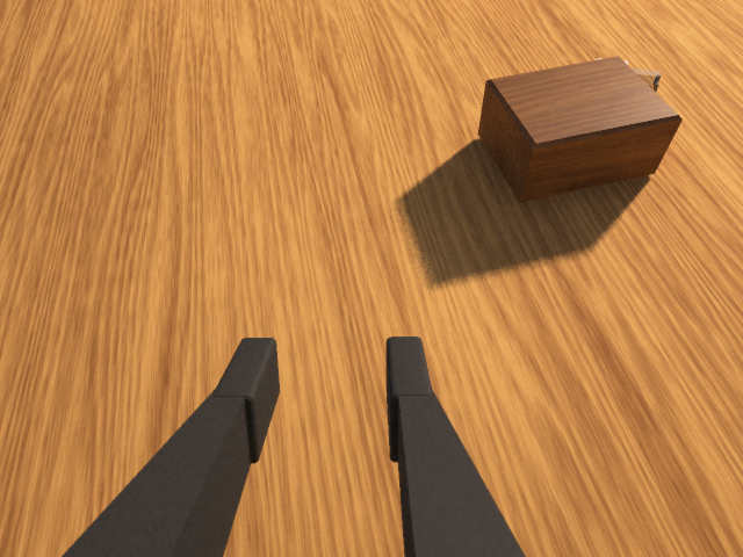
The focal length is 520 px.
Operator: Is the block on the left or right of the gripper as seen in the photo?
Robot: right
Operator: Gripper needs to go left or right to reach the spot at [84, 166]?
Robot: left
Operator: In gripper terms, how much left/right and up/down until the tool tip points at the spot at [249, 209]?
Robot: left by 4.2 cm, then up by 1.9 cm
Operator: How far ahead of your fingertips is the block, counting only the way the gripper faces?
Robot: about 9.0 cm
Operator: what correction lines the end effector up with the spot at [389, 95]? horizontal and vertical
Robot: right by 1.9 cm, then up by 6.5 cm
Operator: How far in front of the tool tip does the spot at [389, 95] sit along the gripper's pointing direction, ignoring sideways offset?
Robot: about 16.8 cm
